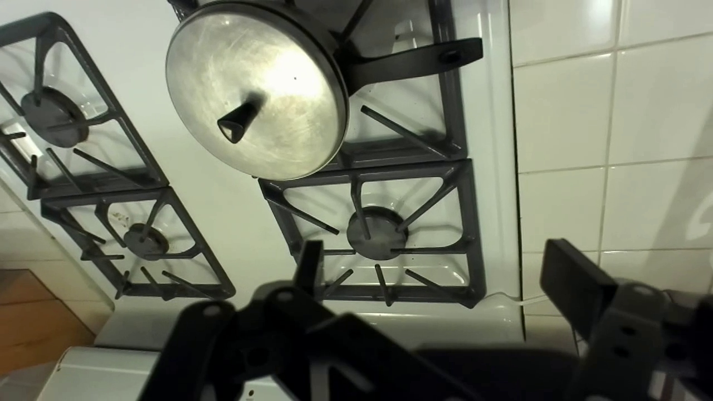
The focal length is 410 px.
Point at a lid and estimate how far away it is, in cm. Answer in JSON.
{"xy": [258, 93], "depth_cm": 32.9}
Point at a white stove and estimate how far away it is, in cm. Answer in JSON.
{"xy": [122, 28], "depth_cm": 44.1}
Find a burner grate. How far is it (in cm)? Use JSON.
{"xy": [454, 171], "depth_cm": 44.4}
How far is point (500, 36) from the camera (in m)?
0.354
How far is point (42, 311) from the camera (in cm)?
80.3
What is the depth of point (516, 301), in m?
0.546
